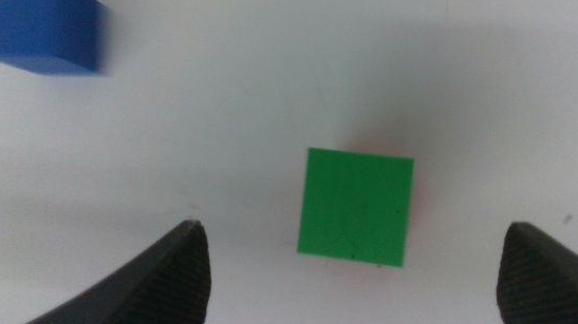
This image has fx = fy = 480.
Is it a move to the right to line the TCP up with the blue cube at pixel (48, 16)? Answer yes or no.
no

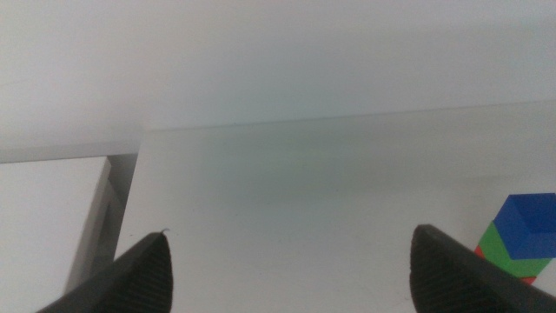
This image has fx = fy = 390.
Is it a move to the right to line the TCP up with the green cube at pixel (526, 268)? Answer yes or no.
yes

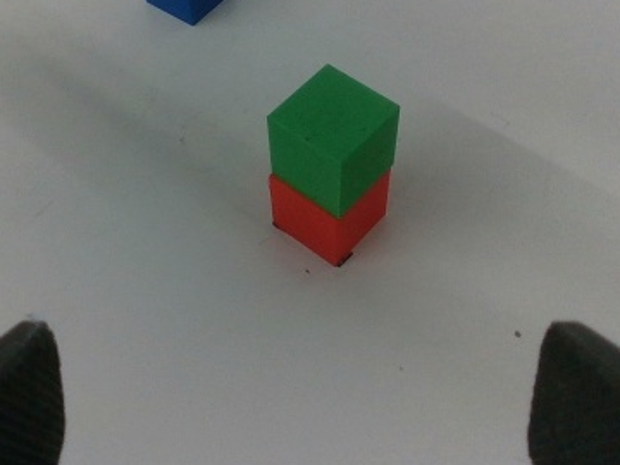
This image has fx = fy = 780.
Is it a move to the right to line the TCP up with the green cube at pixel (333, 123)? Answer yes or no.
yes

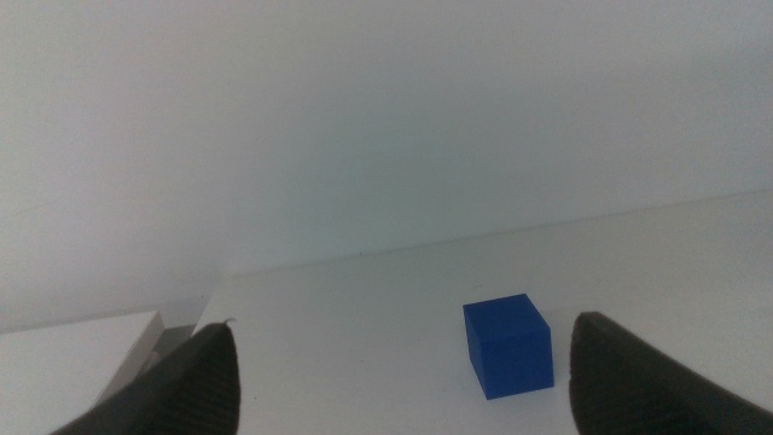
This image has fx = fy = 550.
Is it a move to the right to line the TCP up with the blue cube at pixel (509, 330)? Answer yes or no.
yes

